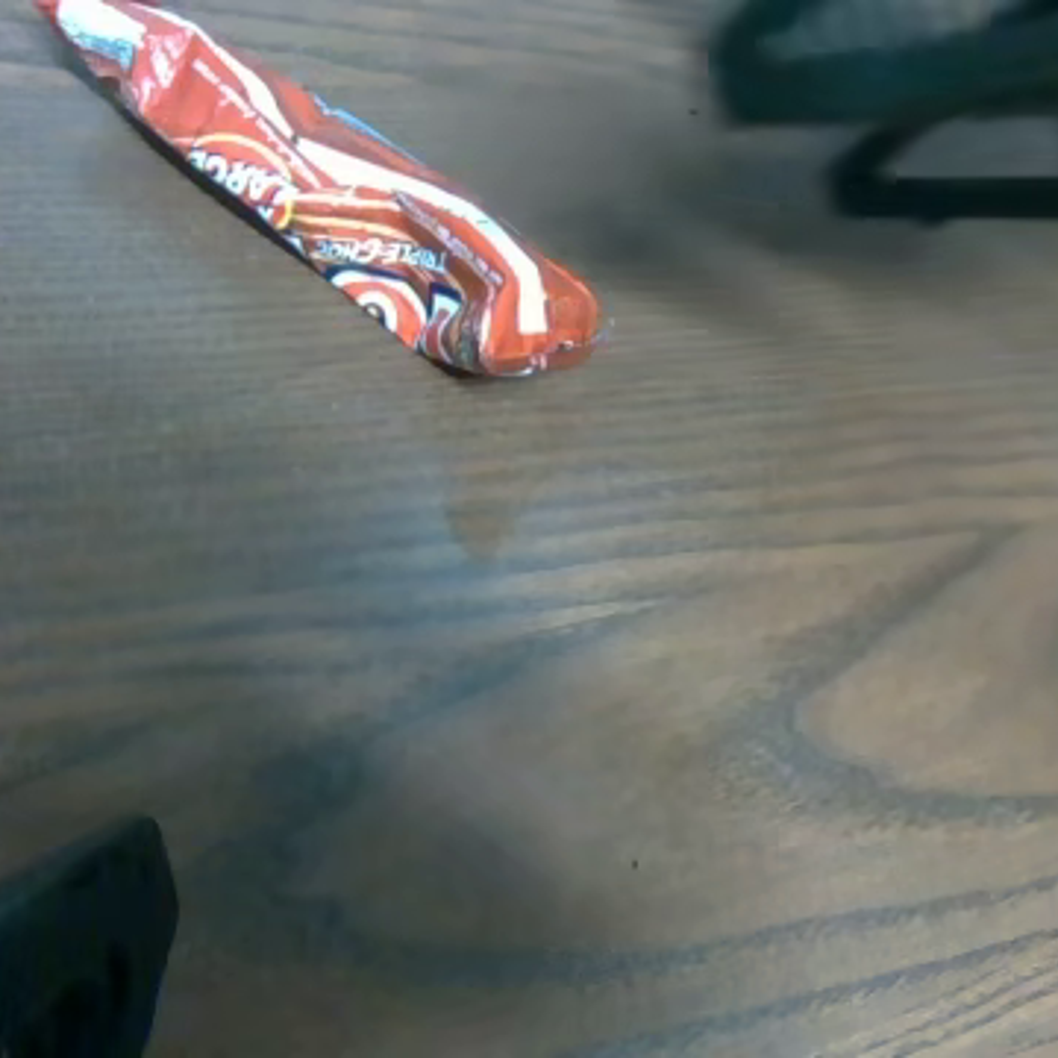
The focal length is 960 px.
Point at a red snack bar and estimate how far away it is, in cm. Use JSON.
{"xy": [480, 304], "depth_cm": 21.8}
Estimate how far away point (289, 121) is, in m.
0.227
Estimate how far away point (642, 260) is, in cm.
27.6
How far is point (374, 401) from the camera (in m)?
0.227
